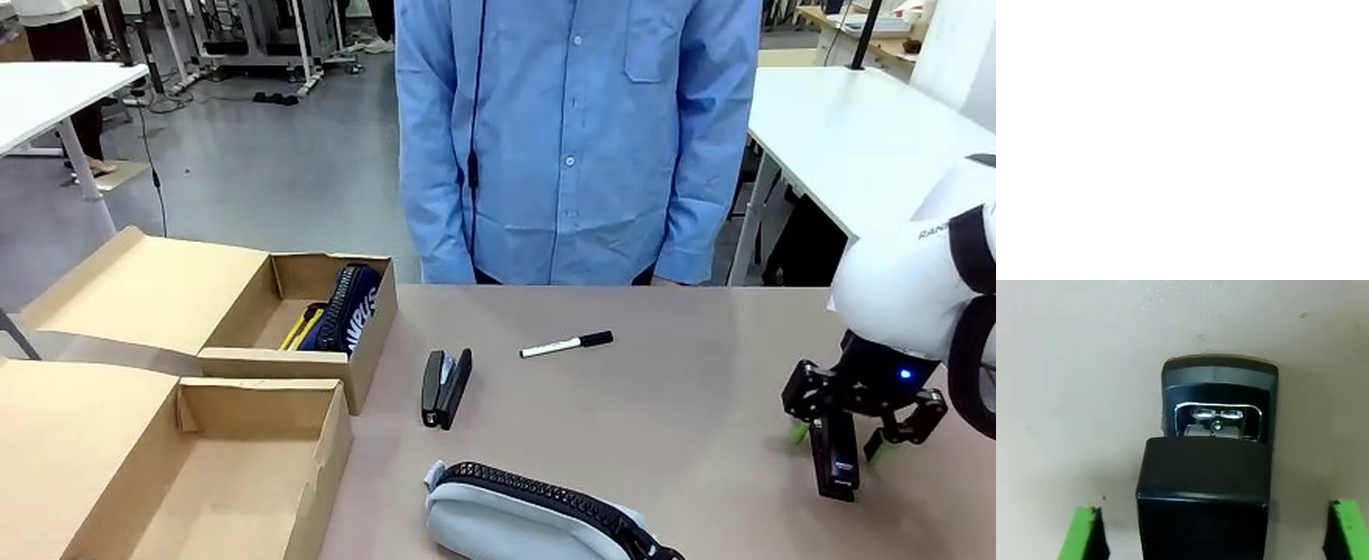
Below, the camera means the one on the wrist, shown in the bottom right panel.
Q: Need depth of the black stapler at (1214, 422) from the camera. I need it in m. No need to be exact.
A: Around 0.13 metres.
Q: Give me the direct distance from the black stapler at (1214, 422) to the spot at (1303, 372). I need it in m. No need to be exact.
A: Around 0.03 metres.
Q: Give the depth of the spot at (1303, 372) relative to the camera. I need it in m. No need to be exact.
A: Around 0.13 metres.
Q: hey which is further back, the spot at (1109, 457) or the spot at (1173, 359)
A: The spot at (1109, 457).
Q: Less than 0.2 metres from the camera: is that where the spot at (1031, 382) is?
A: Yes.
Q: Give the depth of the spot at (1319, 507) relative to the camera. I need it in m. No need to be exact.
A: Around 0.15 metres.
